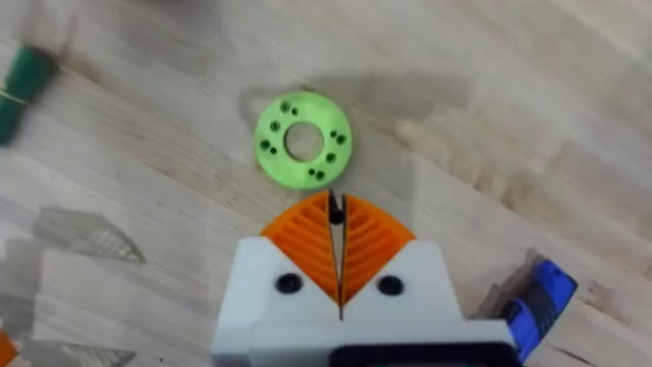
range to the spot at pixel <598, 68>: 0.37m
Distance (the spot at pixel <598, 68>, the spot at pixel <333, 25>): 0.27m
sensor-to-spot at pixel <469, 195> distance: 0.38m
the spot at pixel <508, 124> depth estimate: 0.37m
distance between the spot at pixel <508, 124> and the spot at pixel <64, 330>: 0.50m
